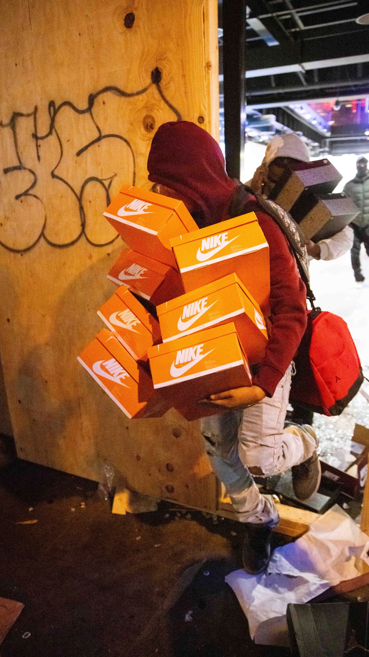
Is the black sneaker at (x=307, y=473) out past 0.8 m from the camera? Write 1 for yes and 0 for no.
1
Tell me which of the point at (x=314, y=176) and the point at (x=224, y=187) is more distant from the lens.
point at (x=314, y=176)
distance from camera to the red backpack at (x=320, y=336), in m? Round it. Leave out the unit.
1.5
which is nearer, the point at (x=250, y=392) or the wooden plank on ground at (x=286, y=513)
point at (x=250, y=392)
